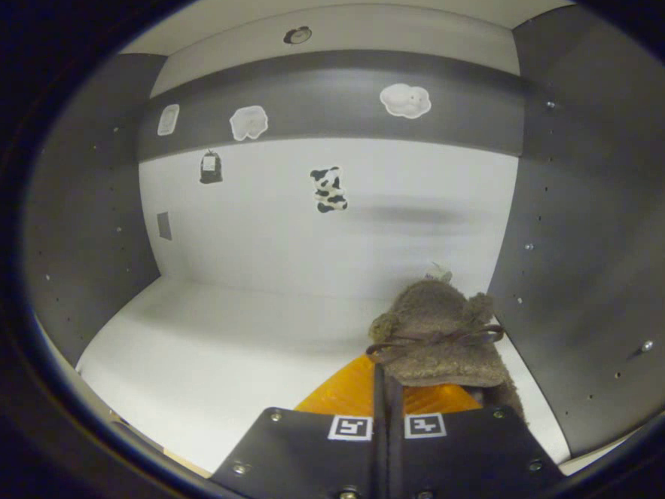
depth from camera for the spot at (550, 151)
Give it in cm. Looks like 12.9 cm.
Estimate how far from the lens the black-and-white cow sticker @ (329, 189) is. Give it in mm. Around 237 mm.
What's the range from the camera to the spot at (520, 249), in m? Looks like 0.187 m.
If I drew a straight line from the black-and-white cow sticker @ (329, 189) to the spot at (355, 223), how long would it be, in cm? About 4.7 cm.
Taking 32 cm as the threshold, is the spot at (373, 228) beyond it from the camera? No.
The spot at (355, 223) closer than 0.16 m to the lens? No.
